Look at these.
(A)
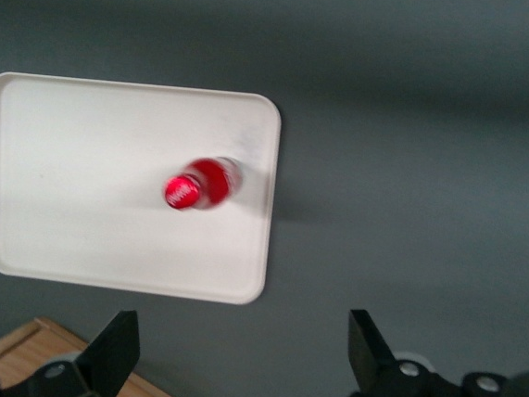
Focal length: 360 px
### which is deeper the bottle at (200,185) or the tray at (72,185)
The tray

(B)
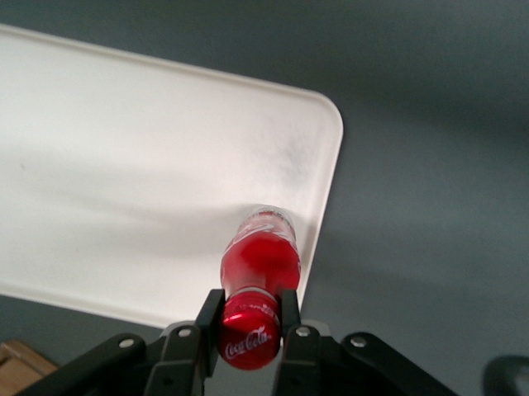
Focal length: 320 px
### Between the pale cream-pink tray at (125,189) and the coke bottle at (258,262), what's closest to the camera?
The coke bottle

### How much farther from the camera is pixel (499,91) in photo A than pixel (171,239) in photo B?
0.099 m

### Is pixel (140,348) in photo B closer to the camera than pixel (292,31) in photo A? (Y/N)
Y

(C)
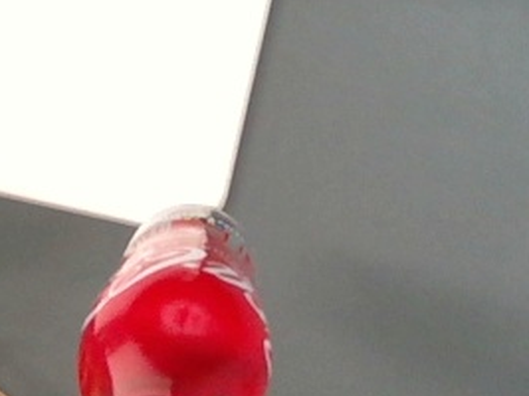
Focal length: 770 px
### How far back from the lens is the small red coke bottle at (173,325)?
0.174 m

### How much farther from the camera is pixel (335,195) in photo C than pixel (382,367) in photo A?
0.419 m

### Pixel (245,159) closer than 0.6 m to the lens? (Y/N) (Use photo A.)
Y

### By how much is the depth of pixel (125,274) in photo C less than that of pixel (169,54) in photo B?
0.102 m

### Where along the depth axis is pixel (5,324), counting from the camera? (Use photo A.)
0.493 m

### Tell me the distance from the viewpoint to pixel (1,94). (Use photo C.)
0.489 m

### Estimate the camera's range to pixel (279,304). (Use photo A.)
0.476 m

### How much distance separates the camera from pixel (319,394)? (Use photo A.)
0.492 m

